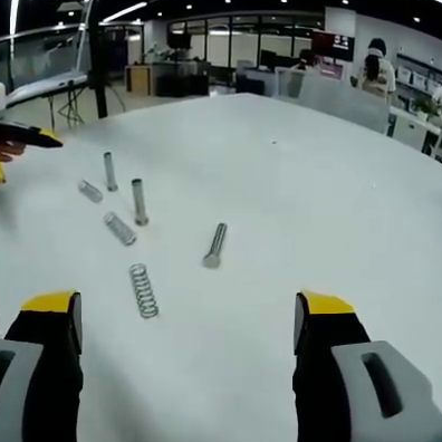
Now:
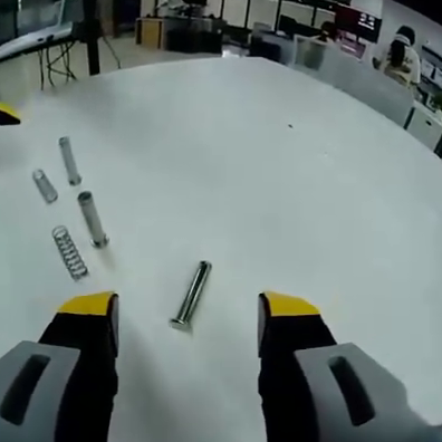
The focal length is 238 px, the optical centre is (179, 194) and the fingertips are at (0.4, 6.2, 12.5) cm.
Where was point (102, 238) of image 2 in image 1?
[144, 218]
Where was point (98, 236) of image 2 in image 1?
[142, 216]
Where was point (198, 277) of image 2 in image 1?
[219, 231]
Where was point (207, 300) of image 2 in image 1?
[227, 245]
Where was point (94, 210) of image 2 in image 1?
[141, 193]
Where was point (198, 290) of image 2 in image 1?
[220, 237]
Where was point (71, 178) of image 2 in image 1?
[110, 185]
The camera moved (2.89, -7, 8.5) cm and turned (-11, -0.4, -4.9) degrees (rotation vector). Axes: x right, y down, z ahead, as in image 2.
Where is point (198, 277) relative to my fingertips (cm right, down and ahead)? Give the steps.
Same point in image 1: (219, 231)
Lens distortion: small
With the camera's turn undone = (219, 231) rotated by (11, 0.4, 4.9) degrees = (219, 188)
Shift in y = 188 - 277 = -89 px
Pixels from centre = 188 - 194 = -6 px
Depth = (focal length * move down - pixels from centre * move ahead) / shift = (238 * (-7) - (-6) * 8.5) / (-89) = (-1666 - (-51)) / (-89) = -1615 / (-89) = 18.1 cm
Right of the camera: about 1.5 cm
Down from the camera: about 6.6 cm
From the fingertips = (right, down, depth) - fingertips = (1.5, 6.6, 18.1) - (0.4, 6.2, 12.5) = (1.1, 0.4, 5.6) cm
Between the fingers? no
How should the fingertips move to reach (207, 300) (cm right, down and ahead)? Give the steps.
Same point in image 1: (227, 245)
Lens distortion: small
With the camera's turn undone = (227, 245) rotated by (11, 0.4, 4.9) degrees = (225, 203)
Shift in y = 203 - 300 = -97 px
Pixels from centre = 203 - 194 = 9 px
Depth = (focal length * move down - pixels from centre * move ahead) / shift = (238 * (-7) - 9 * 8.5) / (-97) = (-1666 - 76.5) / (-97) = -1742.5 / (-97) = 18.0 cm
Right of the camera: about 2.3 cm
Down from the camera: about 8.7 cm
From the fingertips = (right, down, depth) - fingertips = (2.3, 8.7, 18.0) - (0.4, 6.2, 12.5) = (1.9, 2.5, 5.5) cm
Between the fingers? no
